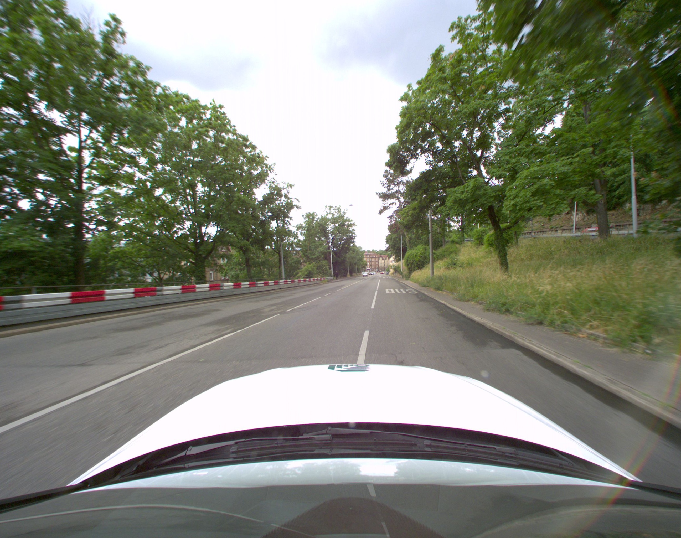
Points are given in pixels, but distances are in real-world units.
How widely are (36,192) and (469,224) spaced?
23.6 metres

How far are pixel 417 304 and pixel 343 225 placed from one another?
45598 mm

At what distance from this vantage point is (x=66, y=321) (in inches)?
266

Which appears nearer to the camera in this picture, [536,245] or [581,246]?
[581,246]

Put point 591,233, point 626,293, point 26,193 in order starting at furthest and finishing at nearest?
1. point 591,233
2. point 26,193
3. point 626,293

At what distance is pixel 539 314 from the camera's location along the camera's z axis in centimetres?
647

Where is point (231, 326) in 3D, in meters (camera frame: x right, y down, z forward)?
(-3.16, 1.61, 7.08)

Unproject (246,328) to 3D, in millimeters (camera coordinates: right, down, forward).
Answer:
(-2621, 1593, 6781)

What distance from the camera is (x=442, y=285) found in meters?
17.9

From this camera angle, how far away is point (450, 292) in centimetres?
1510

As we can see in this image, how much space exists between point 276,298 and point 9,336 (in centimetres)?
975

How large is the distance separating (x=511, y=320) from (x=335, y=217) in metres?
50.1

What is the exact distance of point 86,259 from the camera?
1152cm

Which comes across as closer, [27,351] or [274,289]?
[27,351]

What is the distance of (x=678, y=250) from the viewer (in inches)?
236

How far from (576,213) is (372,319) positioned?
44.8 metres

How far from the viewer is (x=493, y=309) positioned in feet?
28.7

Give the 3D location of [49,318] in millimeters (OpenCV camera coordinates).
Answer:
(-7859, 1332, 6764)

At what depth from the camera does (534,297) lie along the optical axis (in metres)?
6.92

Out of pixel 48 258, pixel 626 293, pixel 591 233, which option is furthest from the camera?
pixel 591 233

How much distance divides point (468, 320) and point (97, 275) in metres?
18.6

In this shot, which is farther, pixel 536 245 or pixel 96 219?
pixel 536 245

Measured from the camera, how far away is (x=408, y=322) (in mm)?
7648
